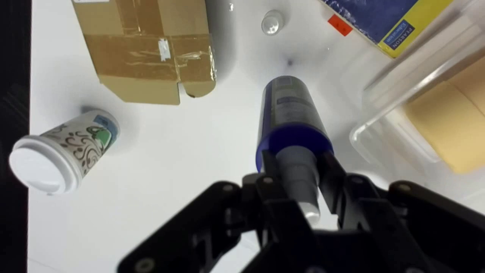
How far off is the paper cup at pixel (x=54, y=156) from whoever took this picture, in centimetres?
Depth: 32.4 cm.
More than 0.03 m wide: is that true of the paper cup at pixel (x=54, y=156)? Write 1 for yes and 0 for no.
1
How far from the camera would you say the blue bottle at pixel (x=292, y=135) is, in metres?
0.173 m from the camera.
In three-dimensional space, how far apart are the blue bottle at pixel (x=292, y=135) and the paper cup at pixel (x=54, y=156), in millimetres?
Close to 293 mm.
